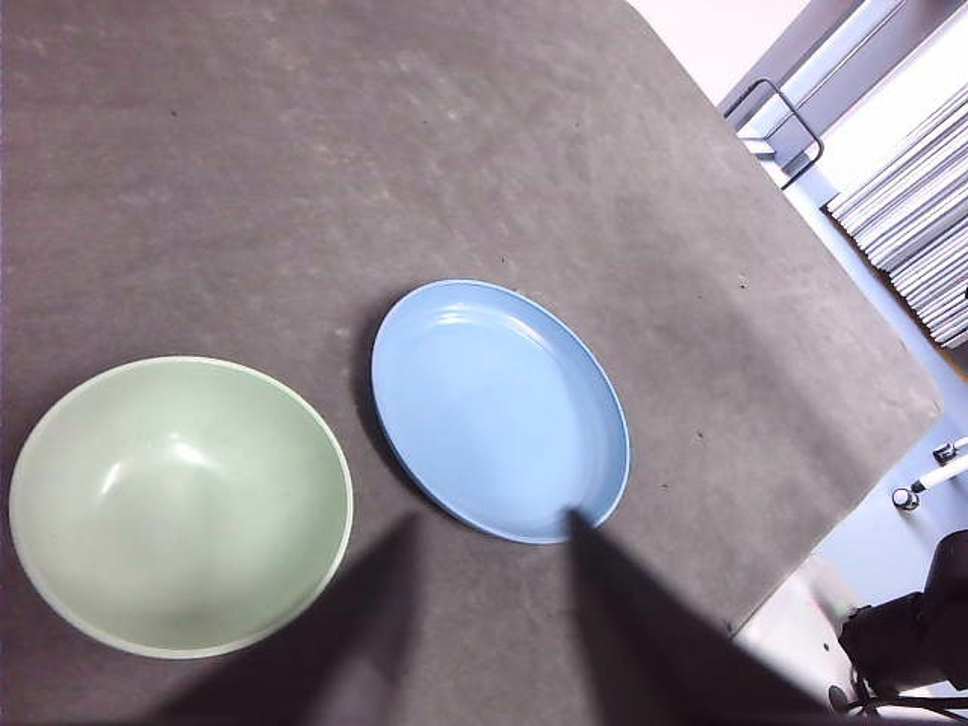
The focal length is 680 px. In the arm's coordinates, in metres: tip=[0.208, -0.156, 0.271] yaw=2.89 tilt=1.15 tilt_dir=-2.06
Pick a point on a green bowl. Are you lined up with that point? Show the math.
Green bowl: at (183, 495)
Spot straight below the gripper: below the picture
Gap right in the picture ≈ -0.052 m
Gap up in the picture ≈ 0.124 m
Picture right, in the arm's axes = (cos(yaw), sin(yaw)) = (cos(2.89), sin(2.89)) = (-0.969, 0.249)
Picture up, in the arm's axes = (-sin(yaw), cos(yaw)) = (-0.249, -0.969)
Move = gap right · picture right + gap up · picture up = -0.052 · (-0.969, 0.249) + 0.124 · (-0.249, -0.969) = (0.020, -0.133) m
Goal = tip + move = (0.208, -0.156) + (0.020, -0.133) = (0.228, -0.289) m
Distance to move = √(0.020² + (-0.133)²) = 0.134 m
Lined up (within 0.02 m)? 0.134 ≥ 0.02, so no
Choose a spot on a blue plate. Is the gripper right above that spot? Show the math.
Blue plate: at (499, 409)
Spot straight below the gripper: below the picture
Gap right in the picture ≈ 0.124 m
Gap up in the picture ≈ 0.235 m
Picture right, in the arm's axes = (cos(yaw), sin(yaw)) = (cos(2.89), sin(2.89)) = (-0.969, 0.249)
Picture up, in the arm's axes = (-sin(yaw), cos(yaw)) = (-0.249, -0.969)
Move = gap right · picture right + gap up · picture up = 0.124 · (-0.969, 0.249) + 0.235 · (-0.249, -0.969) = (-0.179, -0.197) m
Goal = tip + move = (0.208, -0.156) + (-0.179, -0.197) = (0.029, -0.353) m
Distance to move = √((-0.179)² + (-0.197)²) = 0.266 m
Lined up (within 0.02 m)? 0.266 ≥ 0.02, so no
